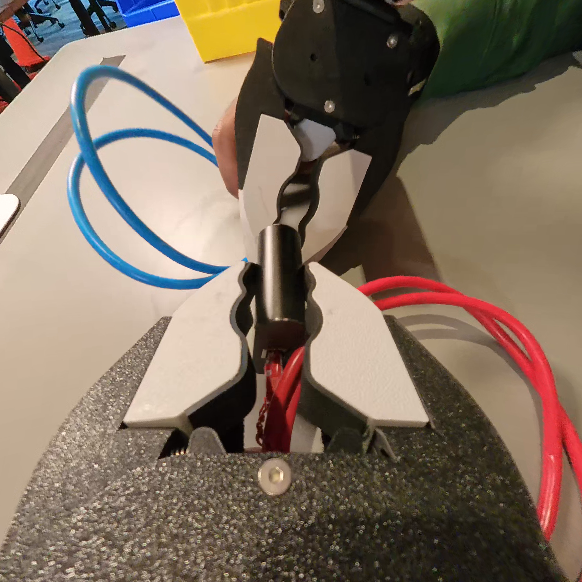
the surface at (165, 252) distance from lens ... 0.151 m.
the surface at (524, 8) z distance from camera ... 0.221 m.
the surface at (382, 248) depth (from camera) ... 0.204 m.
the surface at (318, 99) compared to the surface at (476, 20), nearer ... The surface at (318, 99).
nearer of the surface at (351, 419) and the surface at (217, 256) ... The surface at (351, 419).
